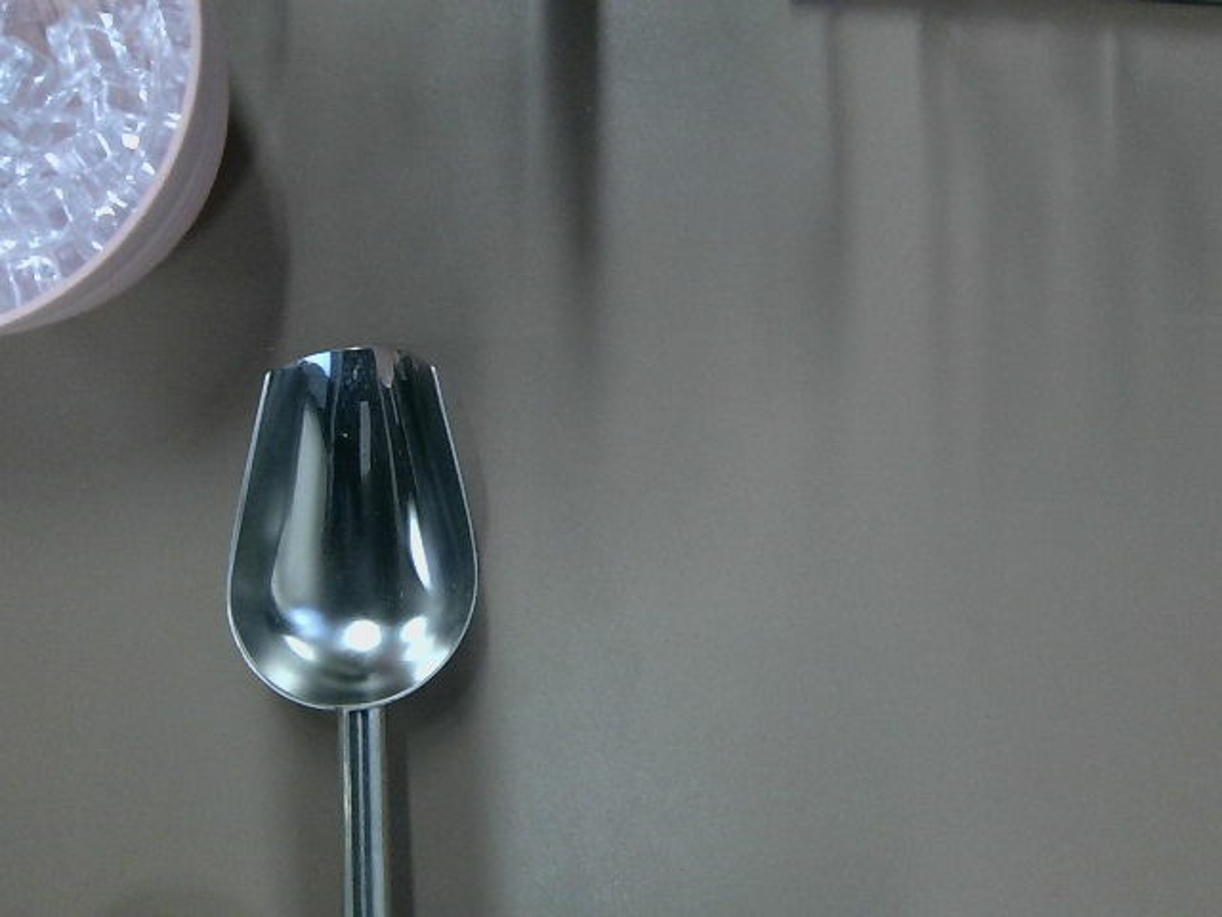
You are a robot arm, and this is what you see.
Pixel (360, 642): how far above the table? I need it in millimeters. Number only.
35

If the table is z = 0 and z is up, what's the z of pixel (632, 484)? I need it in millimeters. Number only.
0

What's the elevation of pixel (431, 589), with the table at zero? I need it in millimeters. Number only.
30

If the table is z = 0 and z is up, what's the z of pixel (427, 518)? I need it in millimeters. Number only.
23

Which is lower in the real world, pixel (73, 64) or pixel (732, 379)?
pixel (732, 379)

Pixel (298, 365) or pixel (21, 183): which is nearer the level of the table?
pixel (298, 365)

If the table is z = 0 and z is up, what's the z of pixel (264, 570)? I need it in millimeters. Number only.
36

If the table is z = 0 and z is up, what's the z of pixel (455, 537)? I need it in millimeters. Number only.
27

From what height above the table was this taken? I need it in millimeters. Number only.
390

